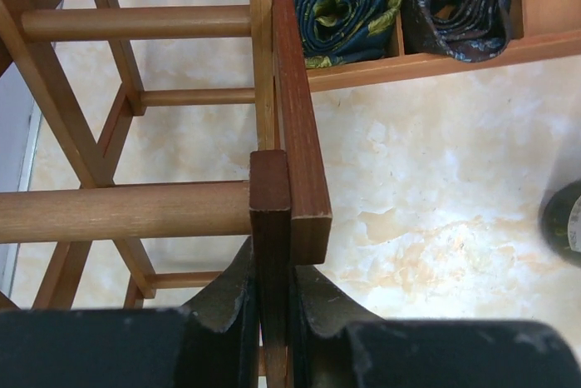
In the camera image, which side of the dark green wine bottle at pixel <580, 221>, right or left, is the one farther from the gripper? Answer: Right
Does the orange-brown compartmented tray at pixel <560, 37> come before or after the image centre in a right-to-left scan? Answer: Before
